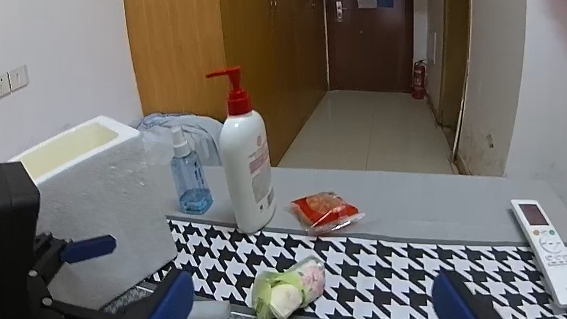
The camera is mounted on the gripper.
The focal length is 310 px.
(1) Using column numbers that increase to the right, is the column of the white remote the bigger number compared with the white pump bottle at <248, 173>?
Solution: Yes.
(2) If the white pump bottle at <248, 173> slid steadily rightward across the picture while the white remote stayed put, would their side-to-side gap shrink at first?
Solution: Yes.
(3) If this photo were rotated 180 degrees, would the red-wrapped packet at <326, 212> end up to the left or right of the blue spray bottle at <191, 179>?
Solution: Left.
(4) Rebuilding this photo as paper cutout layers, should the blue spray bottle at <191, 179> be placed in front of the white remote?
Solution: No.
